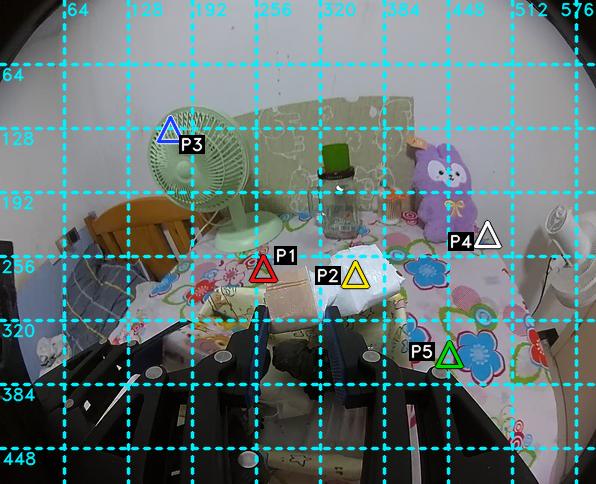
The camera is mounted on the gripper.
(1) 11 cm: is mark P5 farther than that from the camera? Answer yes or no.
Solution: Yes
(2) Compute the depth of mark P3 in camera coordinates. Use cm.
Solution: 31.6
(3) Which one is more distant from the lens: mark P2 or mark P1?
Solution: mark P1
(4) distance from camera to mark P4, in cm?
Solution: 48.3
